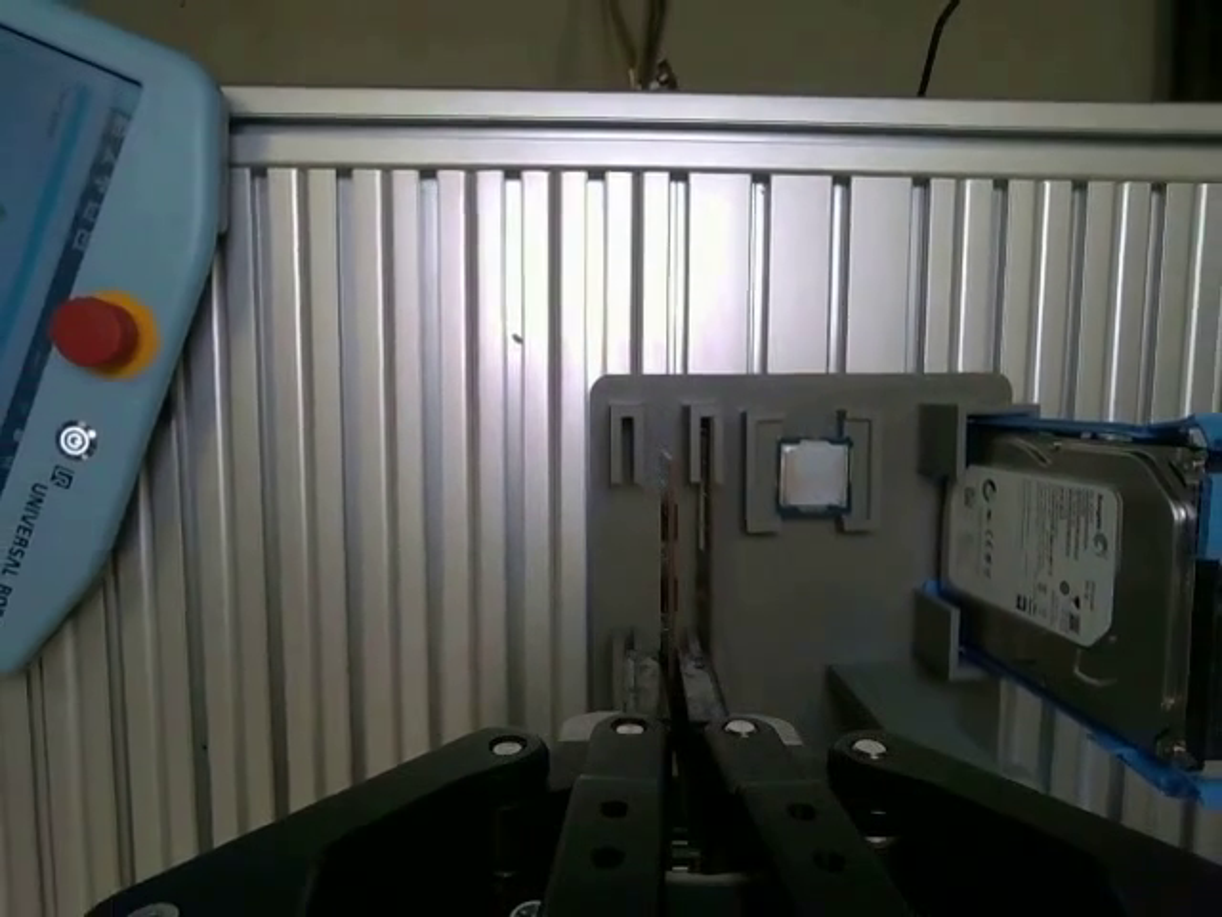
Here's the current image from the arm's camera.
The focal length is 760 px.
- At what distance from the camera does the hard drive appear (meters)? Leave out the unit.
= 0.266
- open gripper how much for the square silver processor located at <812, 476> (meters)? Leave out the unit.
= 0.033
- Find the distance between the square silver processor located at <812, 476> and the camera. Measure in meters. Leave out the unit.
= 0.354
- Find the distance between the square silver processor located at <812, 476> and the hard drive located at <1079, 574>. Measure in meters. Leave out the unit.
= 0.118
